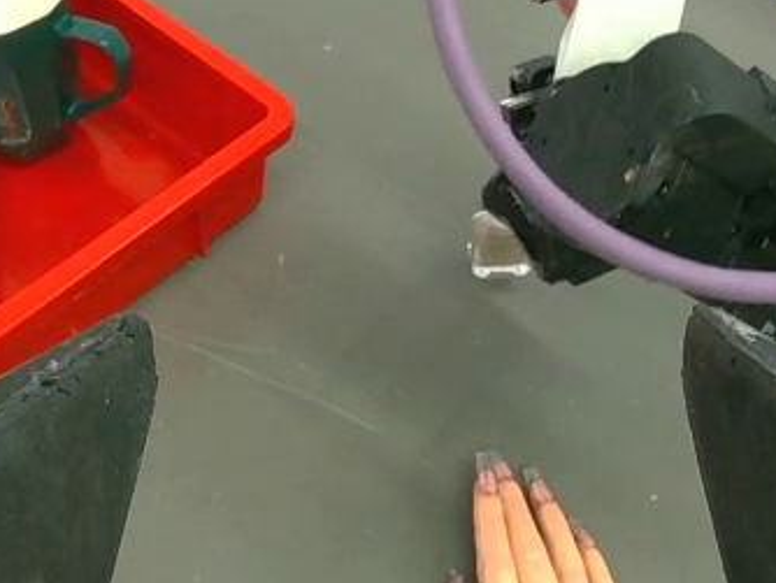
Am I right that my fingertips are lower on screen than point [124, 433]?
No
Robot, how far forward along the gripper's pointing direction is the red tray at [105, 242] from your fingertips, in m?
0.182 metres
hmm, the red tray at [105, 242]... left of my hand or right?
Left
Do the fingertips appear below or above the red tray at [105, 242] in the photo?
Below
